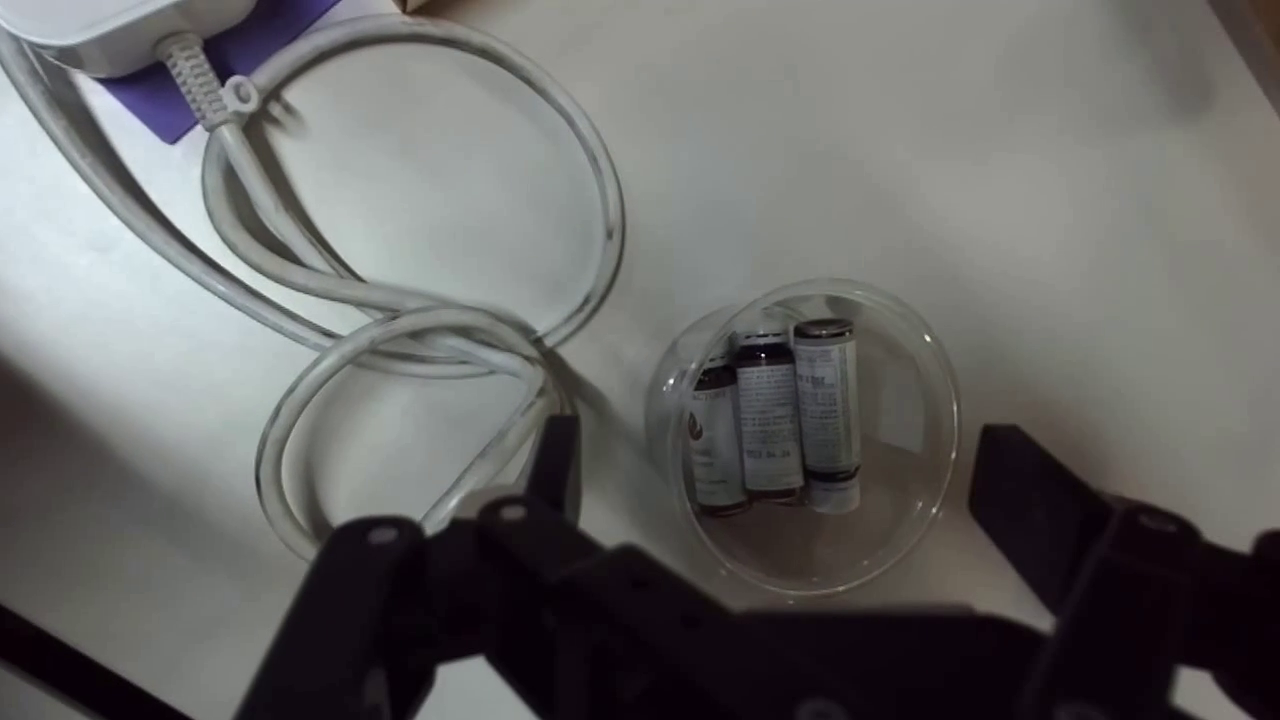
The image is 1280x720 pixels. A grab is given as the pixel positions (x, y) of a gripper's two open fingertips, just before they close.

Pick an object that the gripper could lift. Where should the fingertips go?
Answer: [[401, 457], [449, 520]]

